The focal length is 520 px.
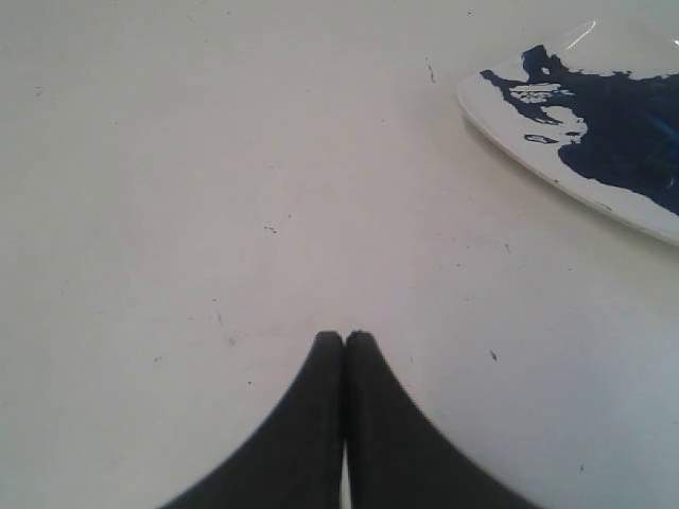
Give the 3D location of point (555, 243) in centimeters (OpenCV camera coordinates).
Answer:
(13.0, 0.7, 31.3)

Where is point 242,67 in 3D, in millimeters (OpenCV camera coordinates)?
(-83, -143, 458)

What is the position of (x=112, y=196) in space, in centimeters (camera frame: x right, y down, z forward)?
(-14.6, -2.2, 34.1)

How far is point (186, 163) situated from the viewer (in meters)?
0.36

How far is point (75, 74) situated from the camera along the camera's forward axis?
0.45 m

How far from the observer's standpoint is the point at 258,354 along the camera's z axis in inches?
10.13

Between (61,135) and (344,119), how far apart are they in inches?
8.27

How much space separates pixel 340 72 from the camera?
0.45m

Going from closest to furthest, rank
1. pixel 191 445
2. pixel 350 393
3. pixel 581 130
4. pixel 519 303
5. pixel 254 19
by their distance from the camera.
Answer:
pixel 350 393 → pixel 191 445 → pixel 519 303 → pixel 581 130 → pixel 254 19

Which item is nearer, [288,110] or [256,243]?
[256,243]

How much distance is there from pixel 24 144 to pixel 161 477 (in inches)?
10.94

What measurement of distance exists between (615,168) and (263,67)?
0.29 m

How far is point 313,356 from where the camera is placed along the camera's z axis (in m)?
0.10

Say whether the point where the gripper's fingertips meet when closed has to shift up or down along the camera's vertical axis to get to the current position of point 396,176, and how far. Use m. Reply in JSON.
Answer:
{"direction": "up", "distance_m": 0.069}

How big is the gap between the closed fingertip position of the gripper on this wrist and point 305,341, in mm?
146

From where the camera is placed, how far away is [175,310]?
27.7 cm

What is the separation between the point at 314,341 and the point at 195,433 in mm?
67

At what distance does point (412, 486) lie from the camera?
6.3 centimetres

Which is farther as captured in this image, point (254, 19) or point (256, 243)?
point (254, 19)

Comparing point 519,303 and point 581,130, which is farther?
point 581,130

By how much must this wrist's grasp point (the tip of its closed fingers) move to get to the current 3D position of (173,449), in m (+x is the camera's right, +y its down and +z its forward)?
(-0.071, 0.061, 0.105)

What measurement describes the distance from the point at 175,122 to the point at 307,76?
0.389ft

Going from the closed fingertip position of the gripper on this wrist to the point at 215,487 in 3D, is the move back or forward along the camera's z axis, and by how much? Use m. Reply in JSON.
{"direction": "back", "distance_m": 0.057}

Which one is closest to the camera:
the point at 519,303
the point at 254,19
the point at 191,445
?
the point at 191,445

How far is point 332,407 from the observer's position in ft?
0.28

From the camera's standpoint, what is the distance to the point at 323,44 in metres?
0.49

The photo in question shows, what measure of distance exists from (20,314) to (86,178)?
0.367 feet
